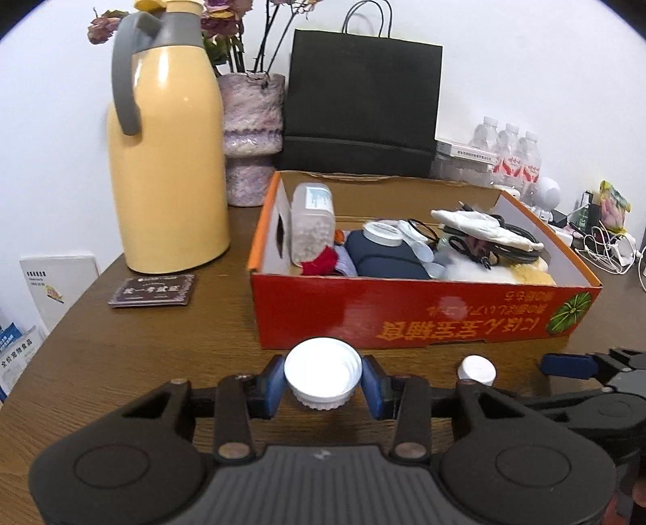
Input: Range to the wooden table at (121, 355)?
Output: 7.8 in
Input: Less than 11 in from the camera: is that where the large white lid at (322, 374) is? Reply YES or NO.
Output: YES
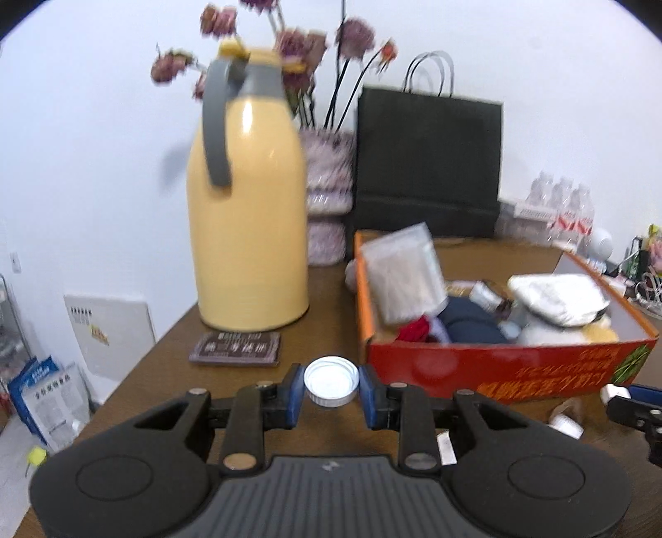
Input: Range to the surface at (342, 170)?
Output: 18.9 in
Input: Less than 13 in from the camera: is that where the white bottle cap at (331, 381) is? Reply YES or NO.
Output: YES
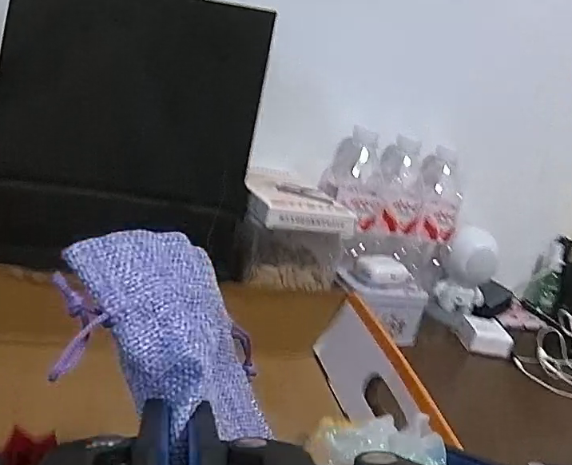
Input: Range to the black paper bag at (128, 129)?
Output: 21.2 in
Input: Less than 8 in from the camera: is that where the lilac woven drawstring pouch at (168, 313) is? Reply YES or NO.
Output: YES
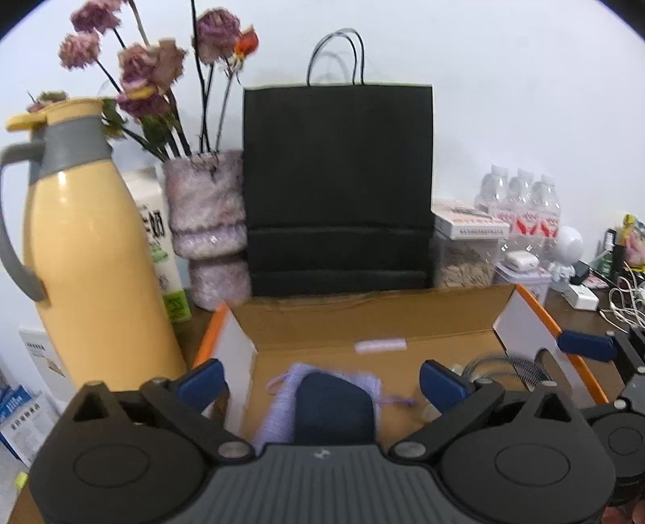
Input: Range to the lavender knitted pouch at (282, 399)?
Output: 9.7 in
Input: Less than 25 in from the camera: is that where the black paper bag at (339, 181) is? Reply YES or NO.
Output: YES
